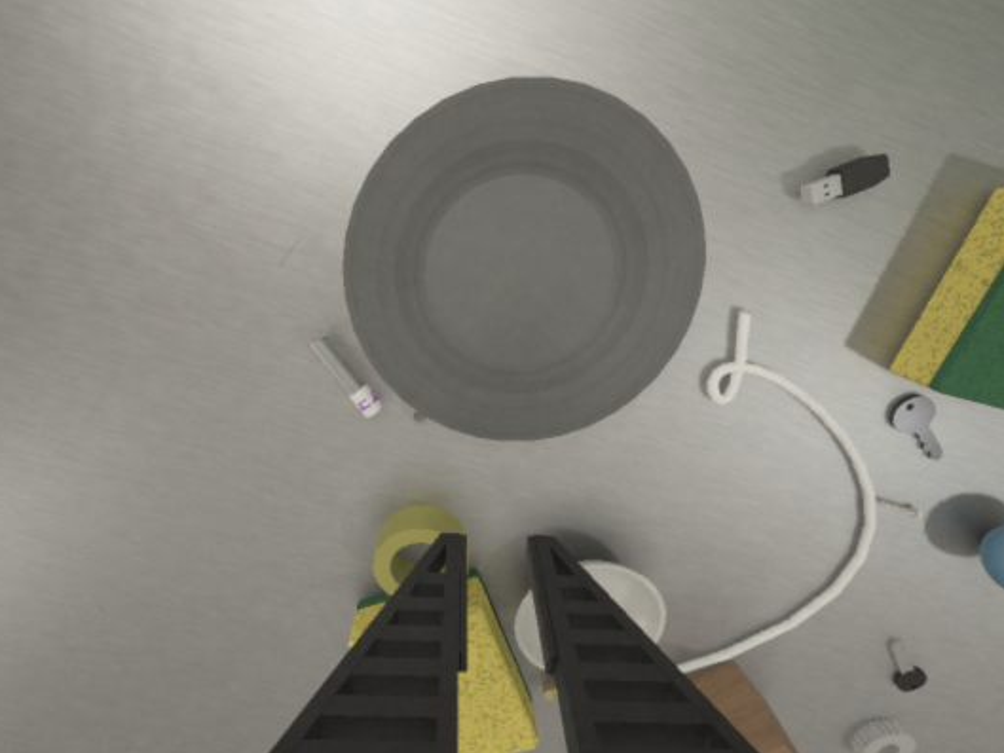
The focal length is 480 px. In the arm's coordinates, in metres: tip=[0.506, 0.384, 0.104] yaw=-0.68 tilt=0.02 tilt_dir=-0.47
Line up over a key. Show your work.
Key: pixel (917, 422)
Where the gripper would land: (474, 372)
Offset right in the image ≈ 0.226 m
Offset up in the image ≈ -0.025 m
Image right, in the arm's axes = (cos(yaw), sin(yaw)) = (cos(-0.68), sin(-0.68)) = (0.778, -0.629)
Image up, in the arm's axes = (-sin(yaw), cos(yaw)) = (0.629, 0.778)
Move = offset right × image right + offset up × image up = 0.226 × (0.778, -0.629) + (-0.025) × (0.629, 0.778) = (0.160, -0.162) m
New position = tip + move = (0.506, 0.384) + (0.160, -0.162) = (0.666, 0.222) m
Length of the move = √(0.160² + (-0.162)²) = 0.228 m
Lined up before moving (within 0.02 m)? 0.228 ≥ 0.02, so no
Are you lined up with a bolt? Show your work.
Bolt: pixel (902, 509)
Where the gripper would land: (474, 372)
Offset right in the image ≈ 0.234 m
Offset up in the image ≈ -0.076 m
Image right, in the arm's axes = (cos(yaw), sin(yaw)) = (cos(-0.68), sin(-0.68)) = (0.778, -0.629)
Image up, in the arm's axes = (-sin(yaw), cos(yaw)) = (0.629, 0.778)
Move = offset right × image right + offset up × image up = 0.234 × (0.778, -0.629) + (-0.076) × (0.629, 0.778) = (0.134, -0.206) m
New position = tip + move = (0.506, 0.384) + (0.134, -0.206) = (0.640, 0.178) m
Length of the move = √(0.134² + (-0.206)²) = 0.246 m
Lined up (within 0.02 m)? 0.246 ≥ 0.02, so no
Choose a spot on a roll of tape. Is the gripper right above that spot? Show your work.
Roll of tape: pixel (407, 532)
Where the gripper would land: (474, 372)
Offset right in the image ≈ -0.032 m
Offset up in the image ≈ -0.081 m
Image right, in the arm's axes = (cos(yaw), sin(yaw)) = (cos(-0.68), sin(-0.68)) = (0.778, -0.629)
Image up, in the arm's axes = (-sin(yaw), cos(yaw)) = (0.629, 0.778)
Move = offset right × image right + offset up × image up = -0.032 × (0.778, -0.629) + (-0.081) × (0.629, 0.778) = (-0.076, -0.043) m
New position = tip + move = (0.506, 0.384) + (-0.076, -0.043) = (0.430, 0.341) m
Length of the move = √((-0.076)² + (-0.043)²) = 0.087 m
Lined up (within 0.02 m)? 0.087 ≥ 0.02, so no
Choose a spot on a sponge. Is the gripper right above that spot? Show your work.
Sponge: pixel (999, 310)
Where the gripper would land: (474, 372)
Offset right in the image ≈ 0.215 m
Offset up in the image ≈ 0.038 m
Image right, in the arm's axes = (cos(yaw), sin(yaw)) = (cos(-0.68), sin(-0.68)) = (0.778, -0.629)
Image up, in the arm's axes = (-sin(yaw), cos(yaw)) = (0.629, 0.778)
Move = offset right × image right + offset up × image up = 0.215 × (0.778, -0.629) + 0.038 × (0.629, 0.778) = (0.191, -0.106) m
New position = tip + move = (0.506, 0.384) + (0.191, -0.106) = (0.697, 0.278) m
Length of the move = √(0.191² + (-0.106)²) = 0.218 m
Lined up (within 0.02 m)? 0.218 ≥ 0.02, so no
